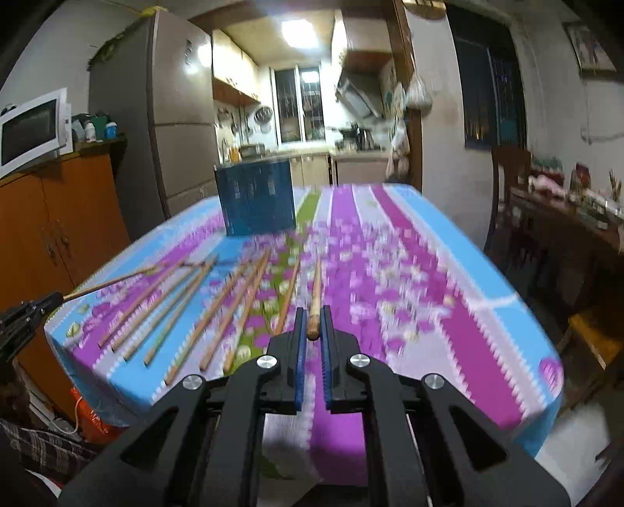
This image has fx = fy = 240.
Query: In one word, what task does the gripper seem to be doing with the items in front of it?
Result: Collecting
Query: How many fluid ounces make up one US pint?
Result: 16 fluid ounces
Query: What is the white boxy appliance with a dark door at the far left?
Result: It is a microwave oven.
Query: Taking depth into account, what's the distance between the table seen at (354, 273) and the surface at (412, 143)? (in metres)
Result: 1.46 m
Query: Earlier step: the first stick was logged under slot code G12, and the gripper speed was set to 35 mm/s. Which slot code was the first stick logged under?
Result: Slot code G12
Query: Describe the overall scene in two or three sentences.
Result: A black two-fingered gripper reaches over a table covered with a colourful striped, floral cloth, where several thin wooden sticks and a blue container sit. Behind it is a home kitchen with a tall fridge, cabinets and a window. A microwave stands on a wooden cabinet to the left, and another table with a chair is to the right.
